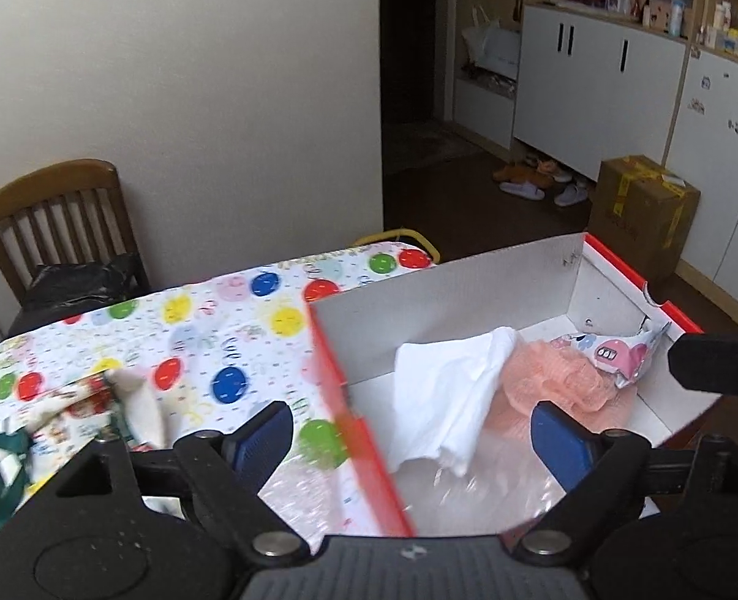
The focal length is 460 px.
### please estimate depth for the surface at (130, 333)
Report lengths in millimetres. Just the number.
485

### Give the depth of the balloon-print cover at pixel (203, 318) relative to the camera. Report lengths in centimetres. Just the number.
49.5

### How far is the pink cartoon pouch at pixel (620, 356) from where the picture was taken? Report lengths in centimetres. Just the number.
30.5

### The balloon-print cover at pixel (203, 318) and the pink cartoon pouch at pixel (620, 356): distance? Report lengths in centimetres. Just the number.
42.0

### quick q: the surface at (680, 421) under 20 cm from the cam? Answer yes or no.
No.

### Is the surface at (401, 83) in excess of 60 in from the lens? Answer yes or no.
Yes.

